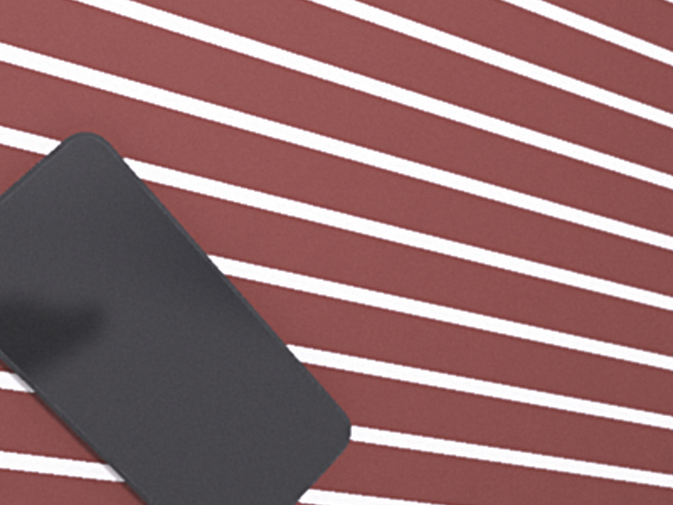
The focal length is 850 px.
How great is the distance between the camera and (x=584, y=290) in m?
0.383

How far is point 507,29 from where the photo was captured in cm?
35.9

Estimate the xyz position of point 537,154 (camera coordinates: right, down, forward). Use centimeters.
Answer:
(8.3, -4.1, 36.8)

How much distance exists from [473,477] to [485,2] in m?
0.194

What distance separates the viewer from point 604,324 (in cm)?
38.9

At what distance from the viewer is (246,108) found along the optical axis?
30.8cm

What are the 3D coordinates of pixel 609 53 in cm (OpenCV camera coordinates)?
(11.7, -8.6, 38.3)

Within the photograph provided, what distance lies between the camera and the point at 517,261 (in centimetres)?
36.6

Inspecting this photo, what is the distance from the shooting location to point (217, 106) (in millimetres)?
303

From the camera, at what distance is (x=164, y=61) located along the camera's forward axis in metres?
0.294

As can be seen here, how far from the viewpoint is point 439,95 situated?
345mm

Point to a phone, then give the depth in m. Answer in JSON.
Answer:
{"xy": [143, 347], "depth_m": 0.286}
